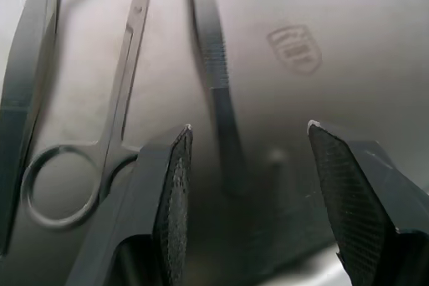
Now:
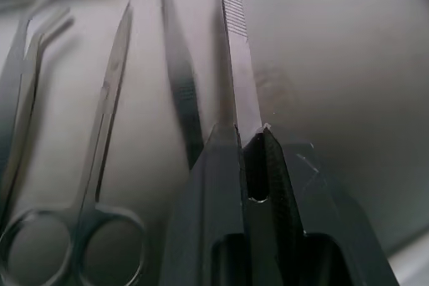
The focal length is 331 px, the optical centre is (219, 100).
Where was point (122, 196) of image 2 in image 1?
[144, 137]
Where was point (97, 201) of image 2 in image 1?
[122, 139]
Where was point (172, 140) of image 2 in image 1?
[193, 88]
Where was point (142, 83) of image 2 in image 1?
[163, 31]
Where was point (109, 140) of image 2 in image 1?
[130, 83]
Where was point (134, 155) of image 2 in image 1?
[155, 99]
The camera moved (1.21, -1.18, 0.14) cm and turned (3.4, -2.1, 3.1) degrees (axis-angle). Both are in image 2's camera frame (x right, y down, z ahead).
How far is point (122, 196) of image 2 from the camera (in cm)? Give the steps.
In image 1: (144, 137)
Lens distortion: small
With the camera's turn undone = (144, 137) rotated by (-3.4, 2.1, -3.1) degrees = (159, 160)
Parallax in x = 159 − 122 = 37 px
Pixels from centre = 159 − 219 = -60 px
Depth = (focal length × move right − pixels from centre × move ahead) ÷ parallax = (331 × 1.21 − (-60) × 0.14) ÷ 37 = (400.51 − (-8.4)) ÷ 37 = 408.91 ÷ 37 = 11.1 cm
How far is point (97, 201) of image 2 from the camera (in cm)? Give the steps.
In image 1: (122, 139)
Lens distortion: small
With the camera's turn undone = (122, 139) rotated by (-3.4, 2.1, -3.1) degrees = (137, 163)
Parallax in x = 137 − 97 = 40 px
Pixels from centre = 137 − 219 = -82 px
Depth = (focal length × move right − pixels from centre × move ahead) ÷ parallax = (331 × 1.21 − (-82) × 0.14) ÷ 40 = (400.51 − (-11.48)) ÷ 40 = 411.99 ÷ 40 = 10.3 cm
